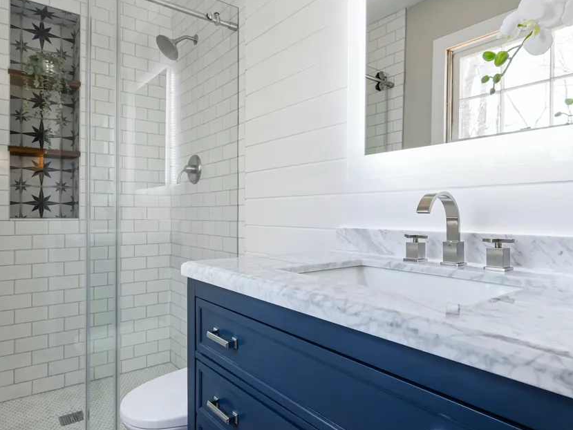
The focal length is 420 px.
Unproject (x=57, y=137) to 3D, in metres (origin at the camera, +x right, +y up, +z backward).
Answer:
(-1.30, 0.44, -2.36)

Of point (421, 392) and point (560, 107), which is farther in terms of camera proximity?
point (560, 107)

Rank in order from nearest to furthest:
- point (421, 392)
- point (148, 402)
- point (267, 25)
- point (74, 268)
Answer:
point (421, 392) → point (148, 402) → point (267, 25) → point (74, 268)

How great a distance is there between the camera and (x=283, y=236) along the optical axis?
186 centimetres

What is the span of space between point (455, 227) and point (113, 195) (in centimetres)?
165

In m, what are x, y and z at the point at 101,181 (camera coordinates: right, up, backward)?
(-0.92, 0.17, -2.07)

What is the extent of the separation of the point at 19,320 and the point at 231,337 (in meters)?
2.00

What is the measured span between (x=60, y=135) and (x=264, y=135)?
1.23 metres

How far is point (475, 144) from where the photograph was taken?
3.88 ft

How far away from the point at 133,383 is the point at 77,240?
0.86 metres

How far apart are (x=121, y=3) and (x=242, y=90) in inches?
29.4

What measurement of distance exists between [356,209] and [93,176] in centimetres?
134

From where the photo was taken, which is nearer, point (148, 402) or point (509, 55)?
point (509, 55)

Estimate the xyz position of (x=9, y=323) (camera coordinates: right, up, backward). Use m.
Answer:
(-1.57, -0.61, -2.37)

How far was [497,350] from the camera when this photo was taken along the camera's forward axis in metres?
0.47

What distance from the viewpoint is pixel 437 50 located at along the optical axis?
1.32 m

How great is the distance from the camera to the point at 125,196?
2140mm

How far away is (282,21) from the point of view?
74.3 inches

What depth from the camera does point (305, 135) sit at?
1.73 metres

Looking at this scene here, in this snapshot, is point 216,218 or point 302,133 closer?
point 302,133

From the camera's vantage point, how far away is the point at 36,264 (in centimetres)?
242

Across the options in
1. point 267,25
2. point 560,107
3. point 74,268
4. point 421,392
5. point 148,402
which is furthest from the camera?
point 74,268

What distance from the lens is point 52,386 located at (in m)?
2.42
